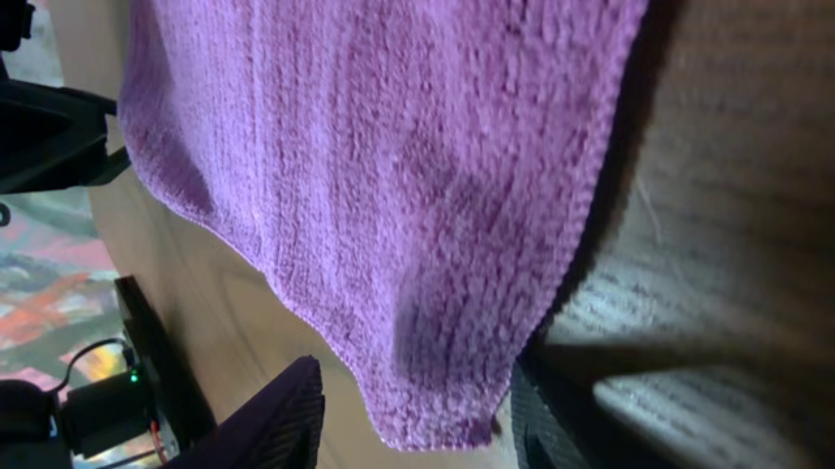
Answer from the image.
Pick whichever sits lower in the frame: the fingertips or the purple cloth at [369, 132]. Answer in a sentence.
In the frame, the fingertips appear lower than the purple cloth at [369, 132].
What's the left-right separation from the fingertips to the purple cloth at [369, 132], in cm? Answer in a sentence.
To line the gripper up with the purple cloth at [369, 132], it needs to move 1.2 cm left.
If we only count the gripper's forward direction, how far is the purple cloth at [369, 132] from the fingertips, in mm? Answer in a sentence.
The along-axis distance from the fingertips to the purple cloth at [369, 132] works out to 40 mm.
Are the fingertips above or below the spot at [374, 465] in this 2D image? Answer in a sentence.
In the 2D image, the fingertips are above the spot at [374, 465].
